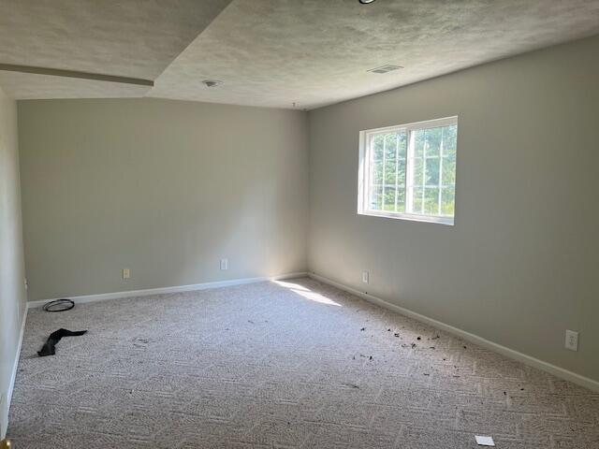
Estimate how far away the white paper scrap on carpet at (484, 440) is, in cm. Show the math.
Opposite edges: (475, 440), (494, 441)
Real size ≈ 9.9 cm
Size in the image = √((494 − 475)² + (441 − 440)²) = 19 px
Focal length ≈ 440 px
Distance = focal length × real size / size in the image = 440 × 9.9 / 19 = 229.3 cm
